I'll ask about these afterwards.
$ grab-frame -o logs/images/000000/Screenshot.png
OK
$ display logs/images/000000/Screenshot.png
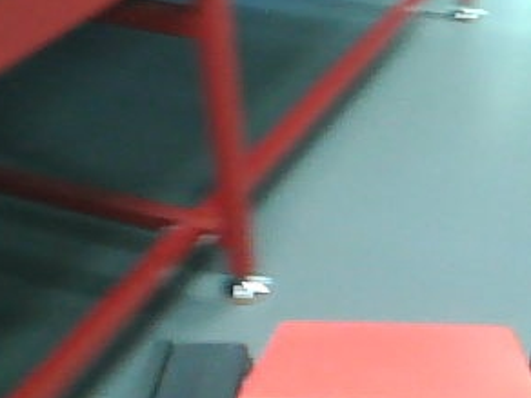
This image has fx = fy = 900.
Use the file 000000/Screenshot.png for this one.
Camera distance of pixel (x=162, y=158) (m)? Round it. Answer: 2.1 metres
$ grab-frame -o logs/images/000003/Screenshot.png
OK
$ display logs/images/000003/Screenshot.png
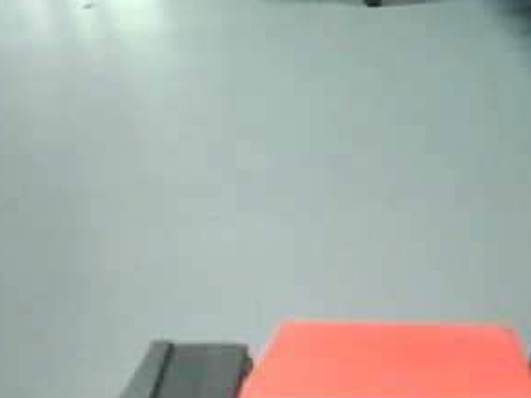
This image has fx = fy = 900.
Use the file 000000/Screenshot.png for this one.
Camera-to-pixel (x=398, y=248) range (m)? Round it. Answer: 1.8 metres
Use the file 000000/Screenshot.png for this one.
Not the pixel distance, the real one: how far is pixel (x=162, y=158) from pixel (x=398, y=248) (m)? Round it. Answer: 0.6 metres
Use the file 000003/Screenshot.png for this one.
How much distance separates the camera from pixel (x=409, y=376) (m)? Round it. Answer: 0.1 metres
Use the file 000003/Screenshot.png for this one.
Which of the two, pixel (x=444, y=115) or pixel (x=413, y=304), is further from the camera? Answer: Pixel (x=444, y=115)
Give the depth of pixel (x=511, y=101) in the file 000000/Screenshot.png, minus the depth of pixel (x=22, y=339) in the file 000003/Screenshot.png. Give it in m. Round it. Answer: 0.5 metres
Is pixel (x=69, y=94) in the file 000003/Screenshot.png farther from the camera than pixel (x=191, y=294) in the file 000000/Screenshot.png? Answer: Yes
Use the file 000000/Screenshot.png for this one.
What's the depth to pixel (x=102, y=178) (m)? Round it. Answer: 2.1 metres
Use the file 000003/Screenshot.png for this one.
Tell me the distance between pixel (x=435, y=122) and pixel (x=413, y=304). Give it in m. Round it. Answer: 0.6 metres
